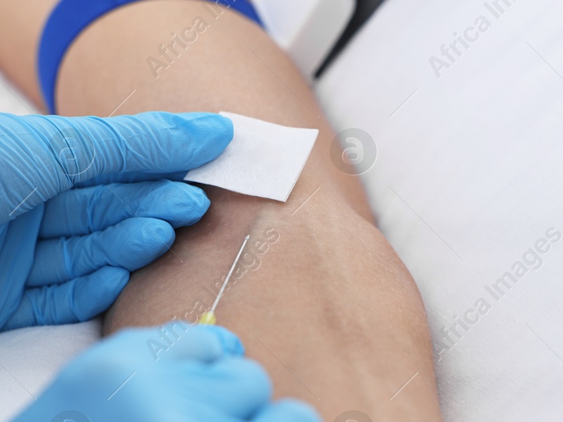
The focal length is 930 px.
Compute the depth of the gauze pad at (258,159) in camera coordinates. Give it in centimetres.
Answer: 37.6 cm
Does the gap between the lens and the white plastic clip at (304,1) exceed 100 cm? Answer yes or no.
Answer: no
Which object has the greater depth, the needle at (223,286) or the spot at pixel (117,392)?
Answer: the needle at (223,286)
If you measured straight from the gauze pad at (258,159) to the white plastic clip at (304,1) with a ruler, what would you get? Give it in centimetres.
Answer: 12.9 cm
From the viewpoint of this shot, is the spot at pixel (388,145) under 68 cm away? Answer yes or no.
Answer: yes
